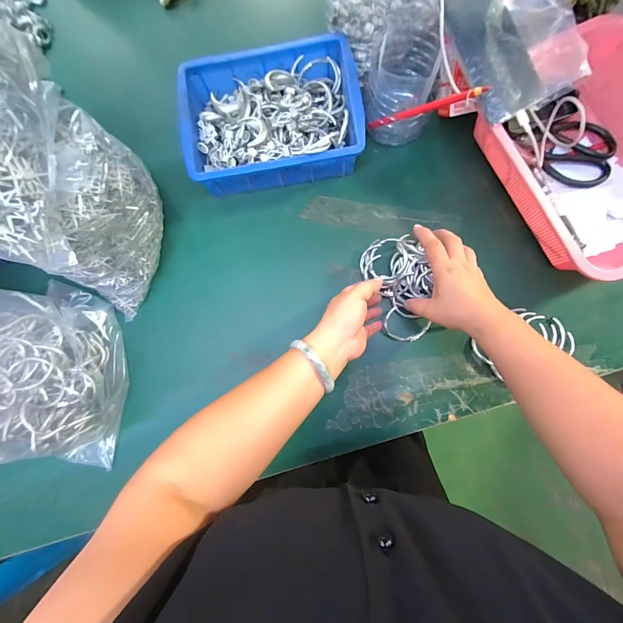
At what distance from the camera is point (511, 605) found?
0.527ft

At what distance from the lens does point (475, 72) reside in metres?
0.363

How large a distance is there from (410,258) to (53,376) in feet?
1.575

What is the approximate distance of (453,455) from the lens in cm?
107.0

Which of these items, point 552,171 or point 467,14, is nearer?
point 467,14

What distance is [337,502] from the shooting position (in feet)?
0.708

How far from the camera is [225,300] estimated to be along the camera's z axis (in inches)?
17.90

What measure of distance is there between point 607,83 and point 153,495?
716 millimetres

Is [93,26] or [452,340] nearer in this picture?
[452,340]

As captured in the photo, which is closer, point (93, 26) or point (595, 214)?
point (595, 214)

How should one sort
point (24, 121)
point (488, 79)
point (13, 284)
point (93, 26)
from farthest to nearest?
point (93, 26) → point (13, 284) → point (488, 79) → point (24, 121)

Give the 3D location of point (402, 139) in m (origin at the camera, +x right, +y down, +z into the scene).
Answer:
(0.141, -0.265, 0.467)

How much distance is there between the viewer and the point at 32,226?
26.9cm

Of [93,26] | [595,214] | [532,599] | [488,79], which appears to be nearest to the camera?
[532,599]

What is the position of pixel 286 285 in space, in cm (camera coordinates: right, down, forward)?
(-3.8, -3.9, 45.8)

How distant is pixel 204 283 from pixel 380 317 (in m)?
0.265

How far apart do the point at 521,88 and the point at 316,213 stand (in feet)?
0.925

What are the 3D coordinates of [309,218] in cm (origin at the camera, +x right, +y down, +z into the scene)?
(-0.3, -14.0, 45.8)

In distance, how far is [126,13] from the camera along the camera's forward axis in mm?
545

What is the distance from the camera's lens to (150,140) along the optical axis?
0.507 m

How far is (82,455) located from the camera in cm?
43.9

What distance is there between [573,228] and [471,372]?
0.236m

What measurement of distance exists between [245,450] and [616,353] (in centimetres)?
50.0
